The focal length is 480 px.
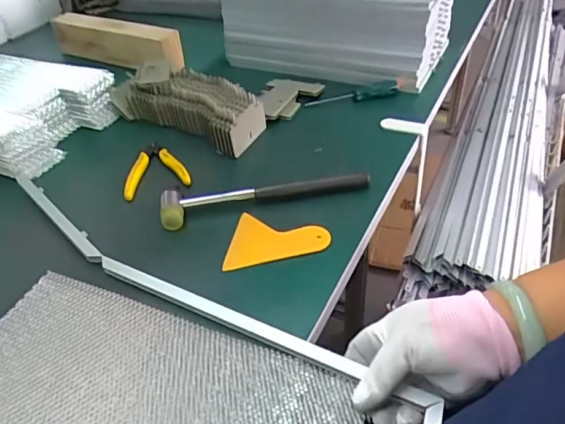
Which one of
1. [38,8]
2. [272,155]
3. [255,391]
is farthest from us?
[38,8]

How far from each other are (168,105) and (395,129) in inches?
12.25

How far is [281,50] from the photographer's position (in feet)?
2.550

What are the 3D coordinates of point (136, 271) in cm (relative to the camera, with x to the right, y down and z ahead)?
(-13.8, 5.7, 45.7)

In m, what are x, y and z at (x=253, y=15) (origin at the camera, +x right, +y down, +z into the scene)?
(-0.046, -0.314, 0.770)

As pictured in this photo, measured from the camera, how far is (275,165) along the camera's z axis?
0.732 m

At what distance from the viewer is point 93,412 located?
14.33 inches

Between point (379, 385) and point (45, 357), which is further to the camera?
point (45, 357)

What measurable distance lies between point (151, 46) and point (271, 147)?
28.8 cm

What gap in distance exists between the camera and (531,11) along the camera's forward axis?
3.886 ft

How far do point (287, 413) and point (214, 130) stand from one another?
37.0cm

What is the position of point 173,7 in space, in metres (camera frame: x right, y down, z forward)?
(-0.251, -0.470, 1.111)

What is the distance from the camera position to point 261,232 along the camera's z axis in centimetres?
50.0

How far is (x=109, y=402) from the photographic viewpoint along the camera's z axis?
14.53 inches

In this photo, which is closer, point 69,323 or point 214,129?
point 69,323

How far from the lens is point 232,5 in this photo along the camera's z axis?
763 millimetres

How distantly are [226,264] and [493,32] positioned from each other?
3.058 feet

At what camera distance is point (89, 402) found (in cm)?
37.1

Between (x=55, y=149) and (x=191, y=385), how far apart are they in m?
0.416

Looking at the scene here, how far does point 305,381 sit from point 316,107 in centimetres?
43.9

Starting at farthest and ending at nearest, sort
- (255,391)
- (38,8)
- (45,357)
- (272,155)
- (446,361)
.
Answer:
(38,8)
(272,155)
(45,357)
(255,391)
(446,361)

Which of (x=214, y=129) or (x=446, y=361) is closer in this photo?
(x=446, y=361)

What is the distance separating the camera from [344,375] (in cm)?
37.5
